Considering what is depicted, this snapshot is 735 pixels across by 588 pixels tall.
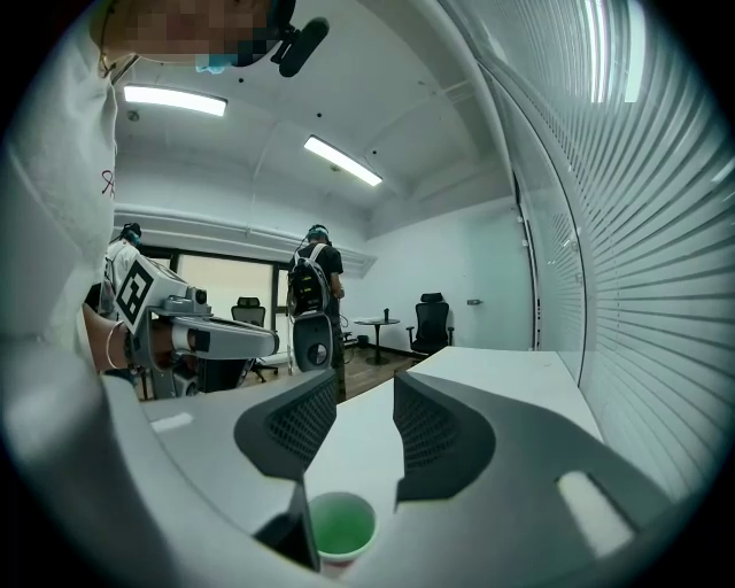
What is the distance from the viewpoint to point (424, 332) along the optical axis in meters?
2.716

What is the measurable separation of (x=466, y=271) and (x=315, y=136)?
284.1 cm

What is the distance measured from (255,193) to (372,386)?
3652 mm

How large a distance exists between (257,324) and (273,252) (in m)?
1.326

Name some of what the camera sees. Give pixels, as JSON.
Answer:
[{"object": "cup", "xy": [341, 530]}]

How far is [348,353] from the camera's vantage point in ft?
11.756

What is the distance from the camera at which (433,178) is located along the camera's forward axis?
3.034m

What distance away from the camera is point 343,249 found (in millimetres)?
3360

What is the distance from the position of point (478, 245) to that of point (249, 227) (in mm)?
3445

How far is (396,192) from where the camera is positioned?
3.280 metres

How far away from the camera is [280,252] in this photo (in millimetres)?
3000

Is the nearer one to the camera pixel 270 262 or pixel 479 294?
pixel 479 294

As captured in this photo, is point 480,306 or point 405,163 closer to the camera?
point 480,306

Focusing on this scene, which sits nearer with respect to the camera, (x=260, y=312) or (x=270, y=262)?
(x=260, y=312)

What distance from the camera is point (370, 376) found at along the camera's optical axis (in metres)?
2.424

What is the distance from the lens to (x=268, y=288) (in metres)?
3.127

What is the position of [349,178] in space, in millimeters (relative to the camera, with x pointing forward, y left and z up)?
(3164, 365, 2231)

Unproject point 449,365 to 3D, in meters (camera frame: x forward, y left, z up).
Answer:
(0.709, -0.367, -0.343)
